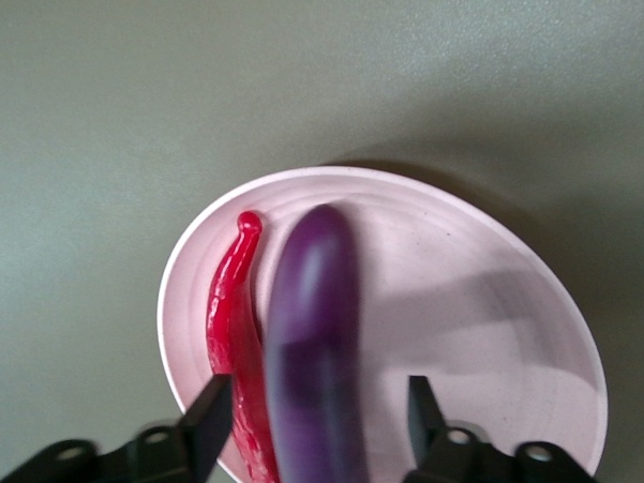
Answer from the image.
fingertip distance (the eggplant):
2 cm
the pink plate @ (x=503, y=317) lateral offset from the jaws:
Right: 7 cm
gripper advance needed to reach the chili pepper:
3 cm
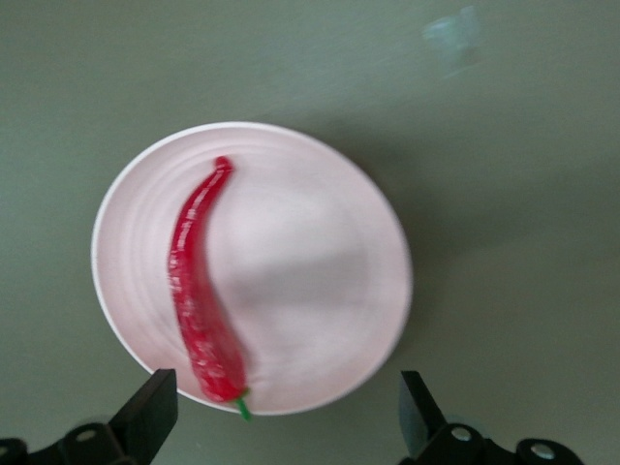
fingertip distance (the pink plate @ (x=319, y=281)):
9 cm
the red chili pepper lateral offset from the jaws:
Left: 6 cm
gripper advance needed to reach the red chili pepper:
8 cm
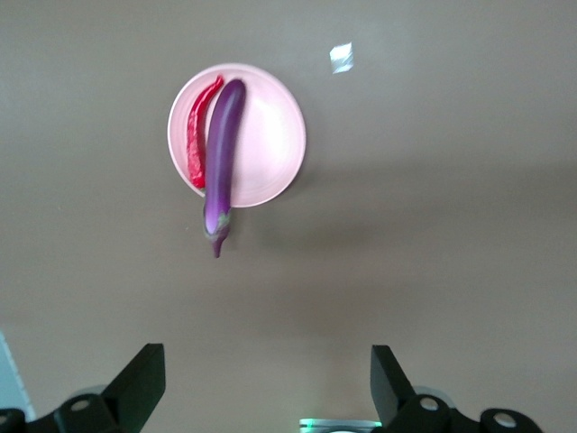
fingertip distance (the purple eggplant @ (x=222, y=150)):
36 cm
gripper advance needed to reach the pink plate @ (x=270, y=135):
36 cm
